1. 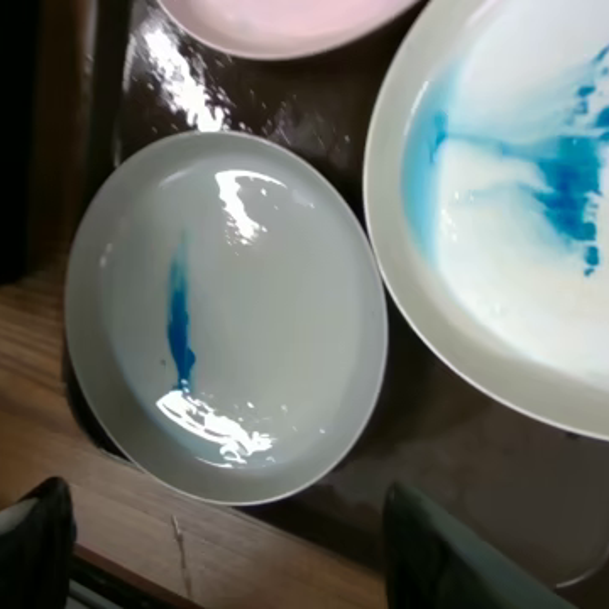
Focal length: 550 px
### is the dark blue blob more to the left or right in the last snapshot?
left

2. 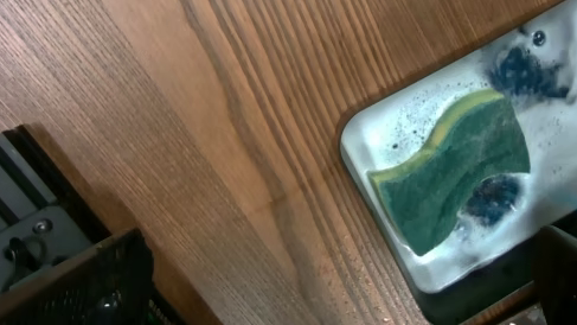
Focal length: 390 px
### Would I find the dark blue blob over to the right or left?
right

